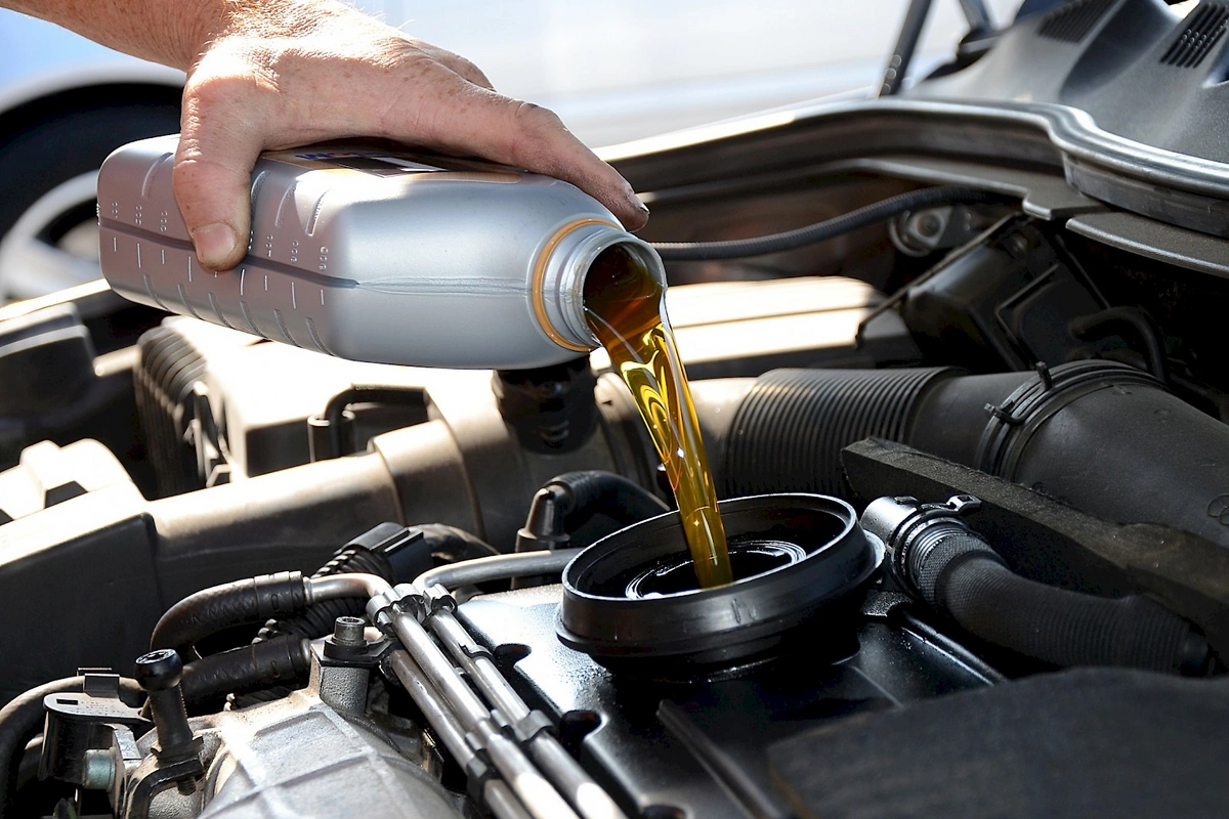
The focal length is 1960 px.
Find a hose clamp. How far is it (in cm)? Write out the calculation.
Location: (910, 523)
Edge pixels: (869, 534), (979, 500)
Size in pixels = sqrt((979 - 869)^2 + (534 - 500)^2) = 115 px
Physical size: about 4.2 cm
Depth = focal length * physical size / size in pixels = 1960 * 4.2 / 115 = 71.6 cm
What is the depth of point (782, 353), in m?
1.04
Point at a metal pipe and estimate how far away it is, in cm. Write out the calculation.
Location: (497, 568)
Edge pixels: (414, 580), (579, 553)
Size in pixels = sqrt((579 - 414)^2 + (580 - 553)^2) = 167 px
Physical size: about 6.8 cm
Depth = focal length * physical size / size in pixels = 1960 * 6.8 / 167 = 79.8 cm
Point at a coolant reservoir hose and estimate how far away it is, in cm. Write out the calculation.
Location: (1021, 598)
Edge pixels: (861, 524), (1205, 672)
Size in pixels = sqrt((1205 - 861)^2 + (672 - 524)^2) = 374 px
Physical size: about 12.4 cm
Depth = focal length * physical size / size in pixels = 1960 * 12.4 / 374 = 65.0 cm
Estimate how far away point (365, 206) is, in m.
0.72
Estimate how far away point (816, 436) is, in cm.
90.3
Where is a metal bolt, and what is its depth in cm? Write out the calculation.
Location: (166, 700)
Edge pixels: (155, 651), (179, 756)
Size in pixels = sqrt((179 - 155)^2 + (756 - 651)^2) = 108 px
Physical size: about 3.8 cm
Depth = focal length * physical size / size in pixels = 1960 * 3.8 / 108 = 69.0 cm
